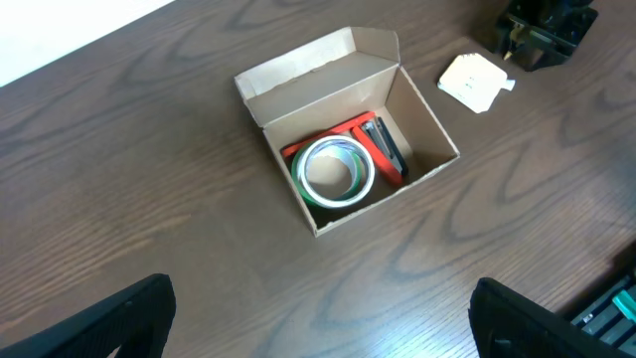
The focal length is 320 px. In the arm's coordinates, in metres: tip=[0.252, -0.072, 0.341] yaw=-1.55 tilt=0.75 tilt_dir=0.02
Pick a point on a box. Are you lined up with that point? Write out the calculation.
Box: pixel (339, 79)
Where the gripper would land if lowered straight down: (319, 281)
Error right in the picture ≈ 0.024 m
Error up in the picture ≈ 0.257 m
Picture right, in the arm's axes = (cos(yaw), sin(yaw)) = (cos(-1.55), sin(-1.55)) = (0.021, -1.000)
Picture up, in the arm's axes = (-sin(yaw), cos(yaw)) = (1.000, 0.021)
Move = error right × picture right + error up × picture up = 0.024 × (0.021, -1.000) + 0.257 × (1.000, 0.021) = (0.258, -0.019) m
New position = tip + move = (0.252, -0.072) + (0.258, -0.019) = (0.510, -0.091) m
Distance to move = √(0.258² + (-0.019)²) = 0.259 m
Lined up (within 0.02 m)? 0.259 ≥ 0.02, so no
